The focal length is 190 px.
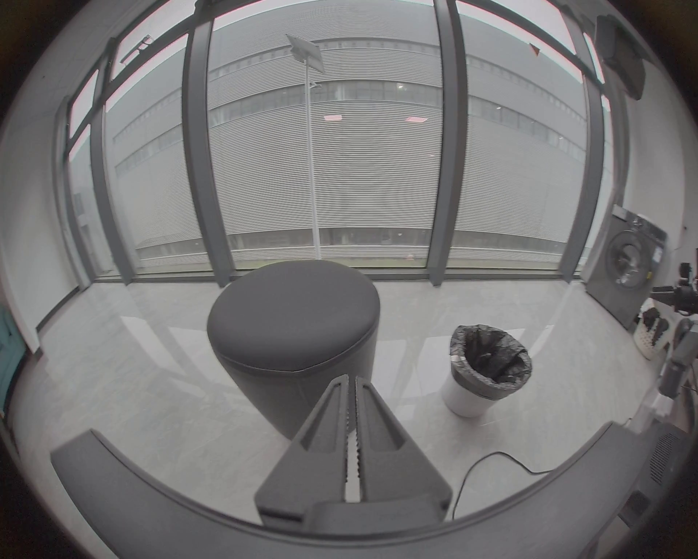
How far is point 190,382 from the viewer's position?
57.6cm

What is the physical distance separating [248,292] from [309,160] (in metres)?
0.920

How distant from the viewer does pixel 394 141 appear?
34.27 inches

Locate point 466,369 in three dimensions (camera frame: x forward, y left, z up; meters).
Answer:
(0.402, -0.297, -0.228)

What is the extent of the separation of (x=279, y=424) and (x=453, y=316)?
0.912 m

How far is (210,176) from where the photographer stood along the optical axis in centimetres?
92.3

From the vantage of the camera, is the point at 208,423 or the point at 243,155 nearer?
the point at 208,423

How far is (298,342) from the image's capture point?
237 mm

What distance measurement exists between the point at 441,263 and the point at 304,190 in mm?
929

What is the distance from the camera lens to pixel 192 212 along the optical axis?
1040 mm

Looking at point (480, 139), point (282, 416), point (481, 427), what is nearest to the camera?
point (282, 416)

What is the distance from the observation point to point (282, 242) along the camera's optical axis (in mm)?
1193

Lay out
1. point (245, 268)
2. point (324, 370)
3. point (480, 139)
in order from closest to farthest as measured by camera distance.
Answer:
point (324, 370), point (480, 139), point (245, 268)

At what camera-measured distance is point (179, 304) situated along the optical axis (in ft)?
3.239

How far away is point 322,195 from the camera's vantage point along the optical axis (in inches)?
40.77

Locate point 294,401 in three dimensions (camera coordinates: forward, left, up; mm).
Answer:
(262, 87, -195)

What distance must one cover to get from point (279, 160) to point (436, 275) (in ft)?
3.833

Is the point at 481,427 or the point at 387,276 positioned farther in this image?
the point at 387,276

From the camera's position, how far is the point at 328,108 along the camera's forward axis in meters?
0.781

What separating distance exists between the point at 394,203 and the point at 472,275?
0.768 m

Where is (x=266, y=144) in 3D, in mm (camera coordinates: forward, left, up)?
(873, 469, 767)

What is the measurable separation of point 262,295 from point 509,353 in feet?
2.181

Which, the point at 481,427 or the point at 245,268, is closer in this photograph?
the point at 481,427
